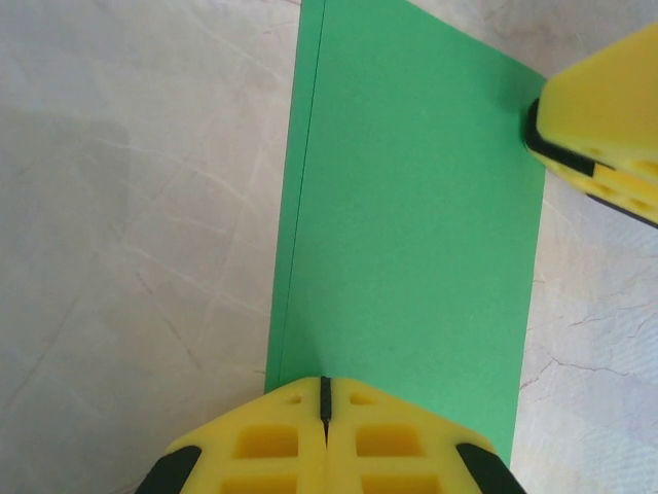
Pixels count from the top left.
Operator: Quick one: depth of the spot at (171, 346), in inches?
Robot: approx. 2.9 inches
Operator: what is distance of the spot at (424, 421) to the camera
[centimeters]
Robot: approx. 6.9 centimeters
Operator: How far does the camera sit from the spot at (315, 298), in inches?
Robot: approx. 3.5 inches
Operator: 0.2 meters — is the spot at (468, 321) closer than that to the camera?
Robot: yes
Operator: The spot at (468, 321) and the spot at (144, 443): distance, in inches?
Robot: approx. 3.7 inches
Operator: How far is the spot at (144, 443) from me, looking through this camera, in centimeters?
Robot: approx. 7.3 centimeters
